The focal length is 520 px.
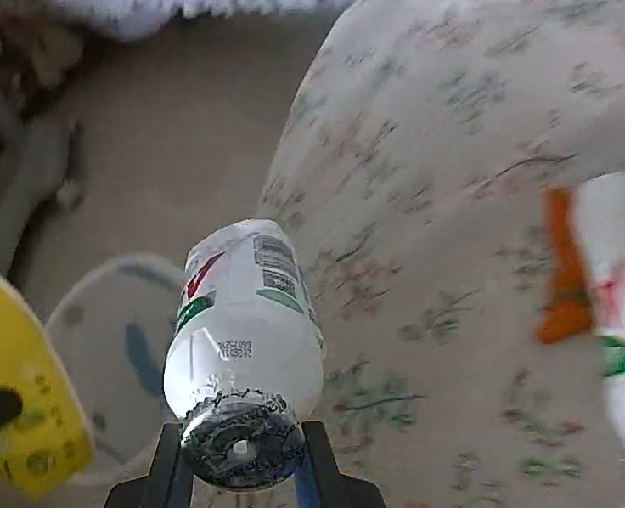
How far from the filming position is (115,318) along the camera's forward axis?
1.463 feet

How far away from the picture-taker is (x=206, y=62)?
1.14 m

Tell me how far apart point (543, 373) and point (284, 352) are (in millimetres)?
145

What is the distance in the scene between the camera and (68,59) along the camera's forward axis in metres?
1.40

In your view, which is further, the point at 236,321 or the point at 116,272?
the point at 116,272

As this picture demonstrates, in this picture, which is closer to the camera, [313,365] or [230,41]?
[313,365]

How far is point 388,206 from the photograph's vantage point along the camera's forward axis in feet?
0.95

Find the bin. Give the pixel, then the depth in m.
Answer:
(106, 296), 0.426 m

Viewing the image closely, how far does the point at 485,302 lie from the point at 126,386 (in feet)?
1.22

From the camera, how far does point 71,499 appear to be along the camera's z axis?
693 mm

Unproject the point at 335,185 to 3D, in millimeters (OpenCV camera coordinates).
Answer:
(14, -42, 322)

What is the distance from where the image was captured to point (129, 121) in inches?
46.13

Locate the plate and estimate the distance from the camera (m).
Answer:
(107, 353), 0.455 m

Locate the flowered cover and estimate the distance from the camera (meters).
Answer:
[412, 134], 0.312 meters

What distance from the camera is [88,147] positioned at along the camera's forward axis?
1.21 meters

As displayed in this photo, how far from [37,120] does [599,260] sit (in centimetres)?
133.9

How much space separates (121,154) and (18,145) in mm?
324

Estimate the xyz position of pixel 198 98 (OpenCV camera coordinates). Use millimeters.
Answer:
(-237, -339, 1075)

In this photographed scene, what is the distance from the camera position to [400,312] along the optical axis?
0.839ft

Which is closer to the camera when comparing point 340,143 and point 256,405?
point 256,405

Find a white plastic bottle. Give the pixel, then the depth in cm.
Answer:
(246, 321), 11.6 cm
